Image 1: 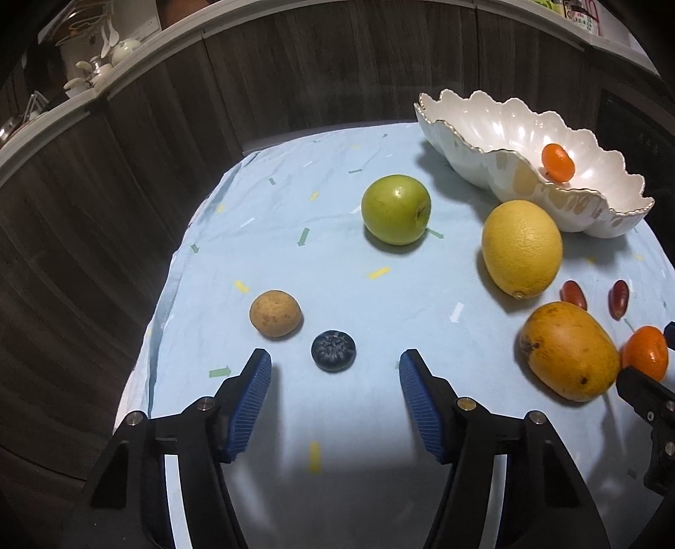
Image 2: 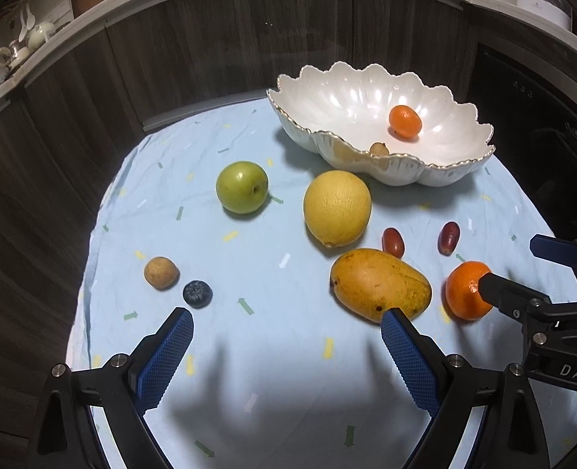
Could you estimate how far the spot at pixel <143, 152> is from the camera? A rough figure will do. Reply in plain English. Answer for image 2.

About 32 cm from the camera.

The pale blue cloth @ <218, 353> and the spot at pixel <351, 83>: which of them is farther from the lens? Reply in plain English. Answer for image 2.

The spot at pixel <351, 83> is further away.

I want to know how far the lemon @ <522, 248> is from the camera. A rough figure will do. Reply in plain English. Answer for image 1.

Looks like 11 cm.

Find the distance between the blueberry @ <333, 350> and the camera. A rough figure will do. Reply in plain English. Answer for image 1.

I'd estimate 12 cm.

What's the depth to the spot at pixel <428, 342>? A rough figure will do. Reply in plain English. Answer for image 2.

About 8 cm from the camera.

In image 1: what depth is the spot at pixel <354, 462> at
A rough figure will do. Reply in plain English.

It's about 10 cm away.

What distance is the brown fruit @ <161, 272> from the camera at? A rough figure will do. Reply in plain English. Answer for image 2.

Roughly 17 cm.

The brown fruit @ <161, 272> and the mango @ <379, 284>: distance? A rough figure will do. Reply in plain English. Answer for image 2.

roughly 16 cm

